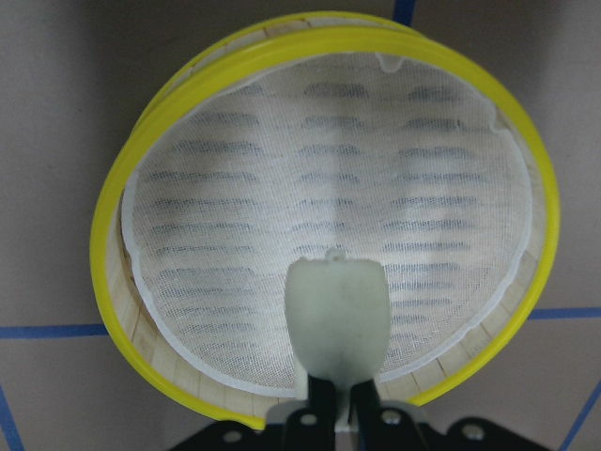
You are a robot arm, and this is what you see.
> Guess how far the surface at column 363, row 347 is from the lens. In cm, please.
14.1
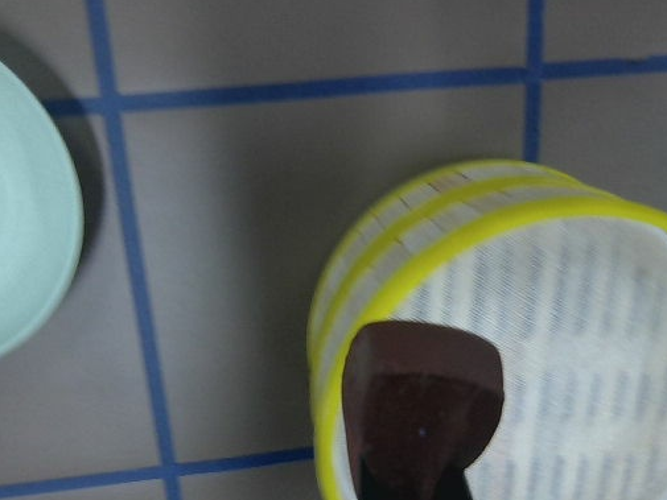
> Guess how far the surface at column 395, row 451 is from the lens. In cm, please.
13.5
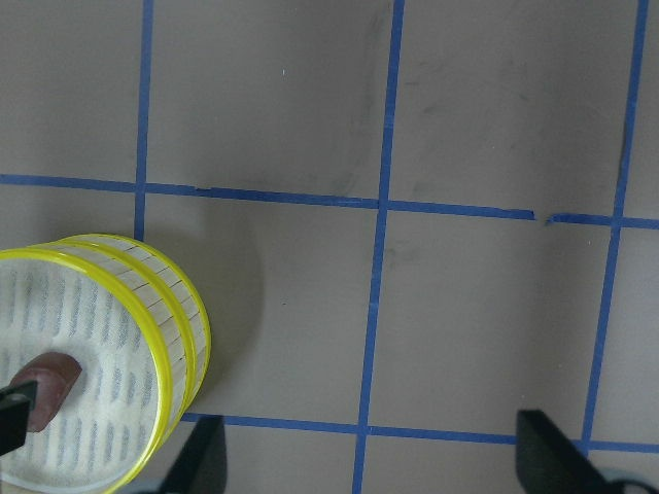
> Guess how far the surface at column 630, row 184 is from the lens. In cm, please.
47.7
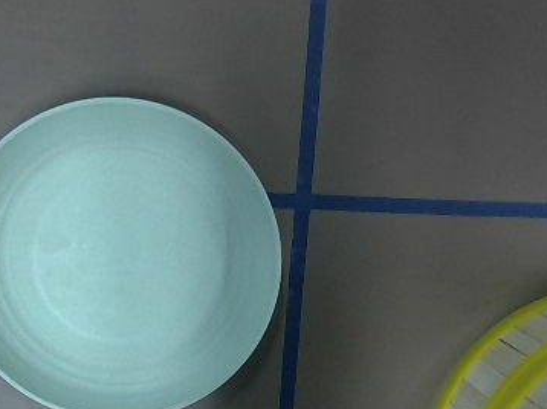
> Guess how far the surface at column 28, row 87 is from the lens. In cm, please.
42.6
